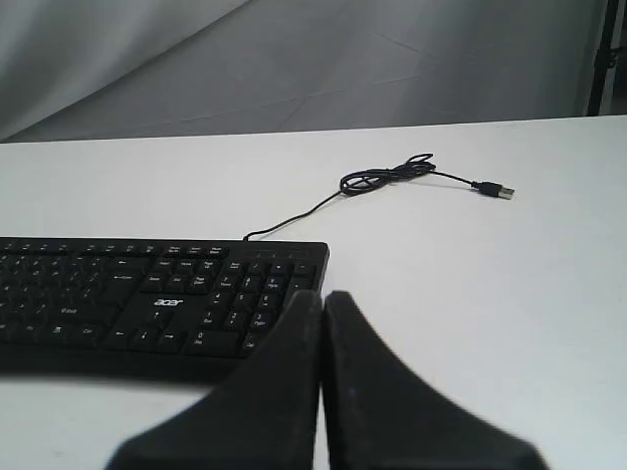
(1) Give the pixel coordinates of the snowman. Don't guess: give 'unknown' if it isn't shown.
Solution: unknown
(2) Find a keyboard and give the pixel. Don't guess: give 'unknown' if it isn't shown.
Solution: x=155, y=295
